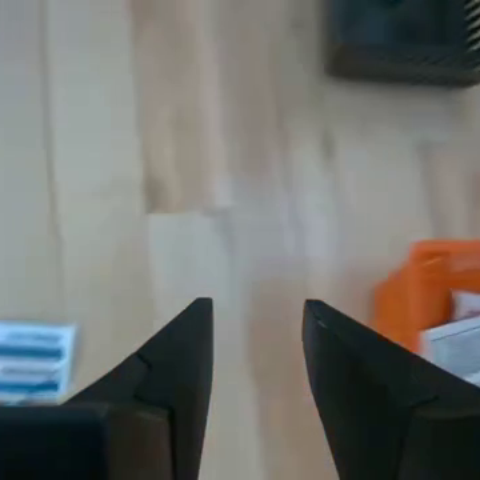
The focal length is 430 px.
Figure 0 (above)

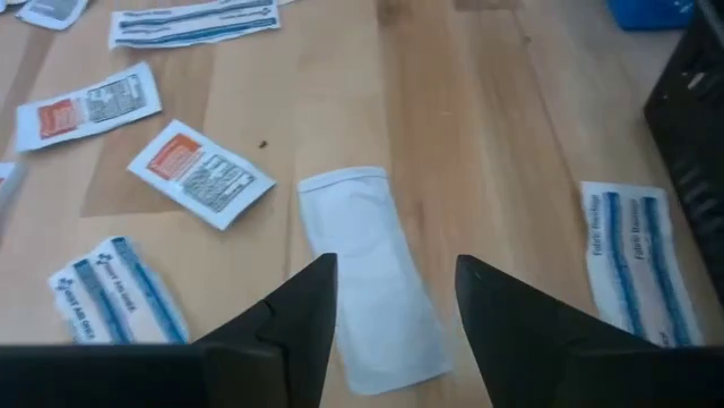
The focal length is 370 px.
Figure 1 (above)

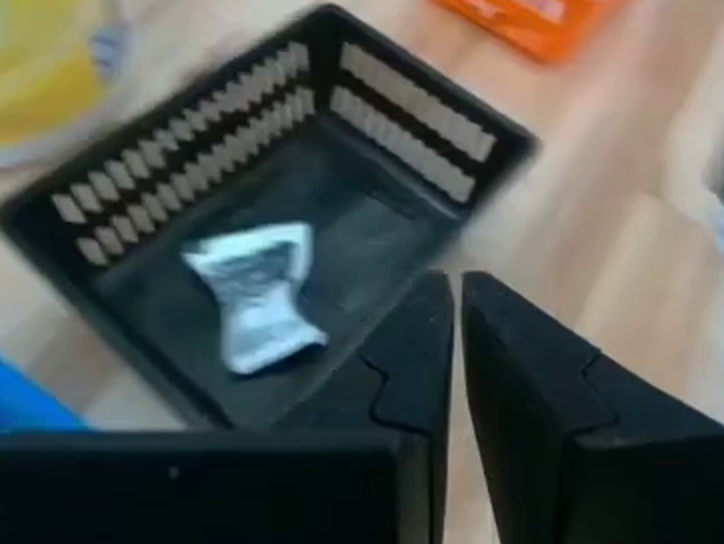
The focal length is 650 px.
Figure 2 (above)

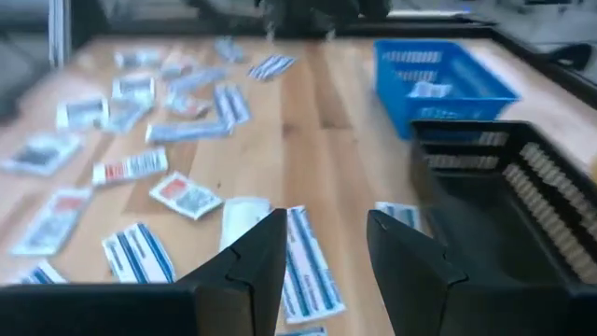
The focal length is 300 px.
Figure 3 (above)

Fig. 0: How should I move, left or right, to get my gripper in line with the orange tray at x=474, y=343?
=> right
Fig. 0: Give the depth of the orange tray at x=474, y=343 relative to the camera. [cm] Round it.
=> 22
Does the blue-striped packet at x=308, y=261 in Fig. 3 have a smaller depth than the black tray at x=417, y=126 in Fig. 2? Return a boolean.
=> True
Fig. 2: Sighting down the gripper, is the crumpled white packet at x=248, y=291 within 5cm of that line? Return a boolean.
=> False
